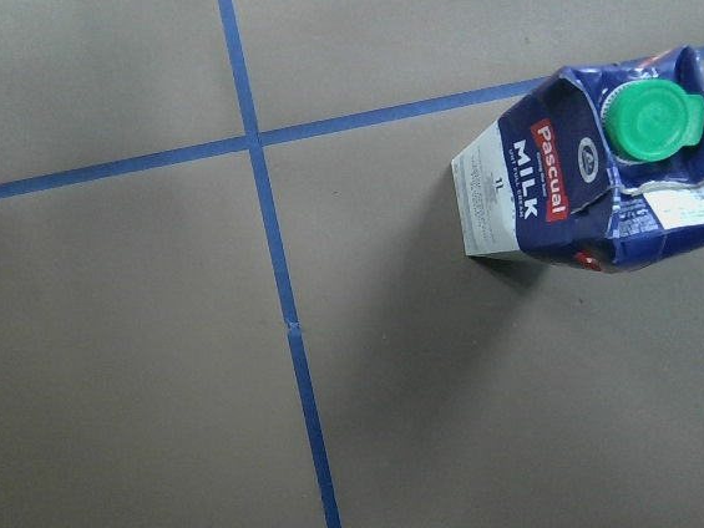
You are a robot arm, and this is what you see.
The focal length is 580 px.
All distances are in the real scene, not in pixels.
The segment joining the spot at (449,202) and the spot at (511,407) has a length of 15.3 centimeters.
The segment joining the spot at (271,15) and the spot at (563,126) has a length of 24.5 centimeters.
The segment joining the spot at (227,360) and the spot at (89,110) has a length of 19.7 centimeters.
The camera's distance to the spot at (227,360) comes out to 40.4 centimeters.
